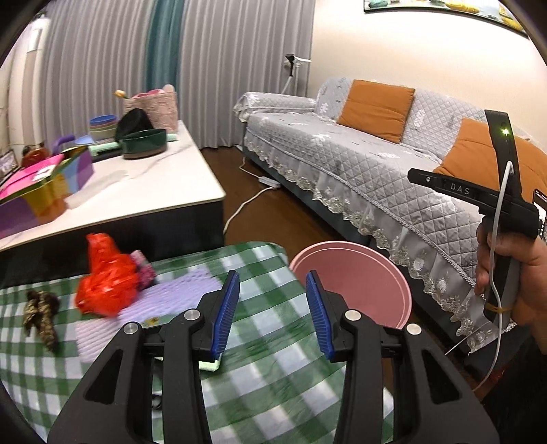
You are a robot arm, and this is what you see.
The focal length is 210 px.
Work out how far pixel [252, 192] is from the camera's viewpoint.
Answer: 124.9 cm.
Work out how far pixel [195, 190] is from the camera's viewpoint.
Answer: 31.6 cm.
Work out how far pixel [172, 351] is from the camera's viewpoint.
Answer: 5.5 cm.
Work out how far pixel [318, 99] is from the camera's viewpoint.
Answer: 167.6 cm.
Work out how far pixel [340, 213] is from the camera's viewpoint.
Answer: 82.6 cm.
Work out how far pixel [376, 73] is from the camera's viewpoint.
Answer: 116.2 cm.
